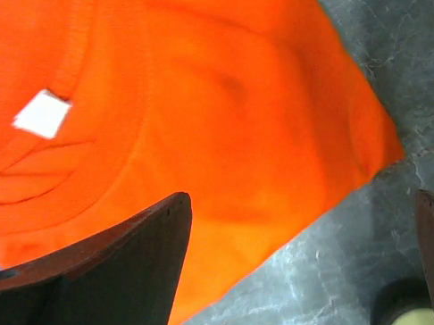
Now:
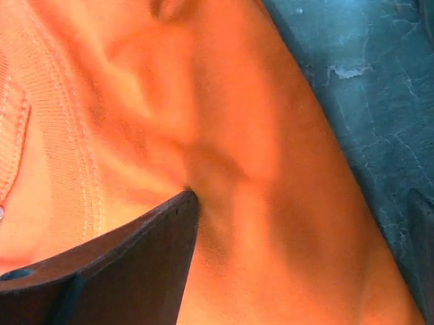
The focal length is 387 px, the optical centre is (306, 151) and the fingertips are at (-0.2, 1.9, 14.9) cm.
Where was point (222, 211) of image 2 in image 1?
[238, 66]
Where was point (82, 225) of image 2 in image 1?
[137, 98]
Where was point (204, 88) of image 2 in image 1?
out of view
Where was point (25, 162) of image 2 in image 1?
[90, 52]
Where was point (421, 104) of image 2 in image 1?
out of view
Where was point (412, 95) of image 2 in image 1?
out of view
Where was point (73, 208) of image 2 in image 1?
[130, 85]
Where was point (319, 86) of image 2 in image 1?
out of view
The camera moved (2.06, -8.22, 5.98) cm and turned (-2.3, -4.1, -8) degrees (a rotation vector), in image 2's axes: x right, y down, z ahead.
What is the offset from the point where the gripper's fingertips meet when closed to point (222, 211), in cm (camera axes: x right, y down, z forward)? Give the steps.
Match in image 1: (238, 66)
Lens distortion: small
With the camera's turn undone = (238, 66) rotated by (2.3, 4.1, 8) degrees = (279, 44)
Shift in y = 44 − 211 = -167 px
Pixels from centre = 44 − 151 = -107 px
Depth = (focal length × move down − pixels from centre × move ahead) ÷ shift = (387 × (-8.22) − (-107) × 5.98) ÷ (-167) = (-3181.14 − (-639.86)) ÷ (-167) = -2541.28 ÷ (-167) = 15.2 cm
Right of the camera = (x − centre x) × depth ÷ focal length = (222 − 306) × 15.2 ÷ 387 = -3.3 cm
Down from the camera = (y − centre y) × depth ÷ focal length = (211 − 151) × 15.2 ÷ 387 = 2.4 cm
From the fingertips = (right, down, depth) − fingertips = (-3.3, 2.4, 15.2) − (-0.2, 1.9, 14.9) = (-3.1, 0.5, 0.3) cm
Between the fingers? maybe
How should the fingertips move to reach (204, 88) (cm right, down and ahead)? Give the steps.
Match in image 1: out of view, so can't triangulate
Depth ≈ 13.3 cm
Right of the camera = (x − centre x) × depth ÷ focal length = (204 − 306) × 13.3 ÷ 387 = -3.5 cm
Down from the camera = (y − centre y) × depth ÷ focal length = (88 − 151) × 13.3 ÷ 387 = -2.2 cm
From the fingertips = (right, down, depth) − fingertips = (-3.5, -2.2, 13.3) − (-0.2, 1.9, 14.9) = (-3.3, -4.1, -1.6) cm
Between the fingers? no
